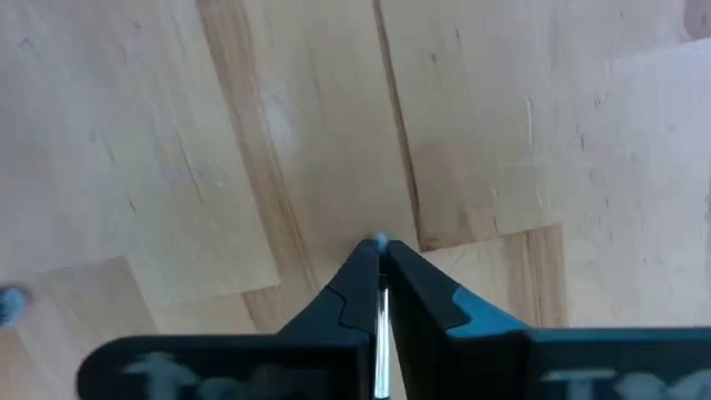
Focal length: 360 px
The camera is ten centimetres above the table.
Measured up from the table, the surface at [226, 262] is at zero centimetres.
